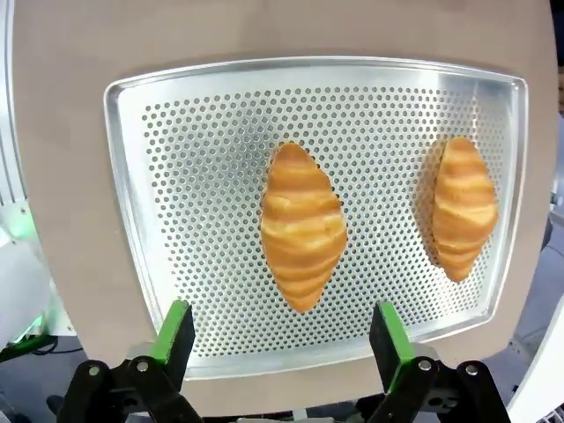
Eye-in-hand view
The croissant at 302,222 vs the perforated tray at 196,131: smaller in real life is the croissant.
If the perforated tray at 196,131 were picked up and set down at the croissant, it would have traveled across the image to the right.
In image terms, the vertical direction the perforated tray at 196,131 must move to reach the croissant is down.
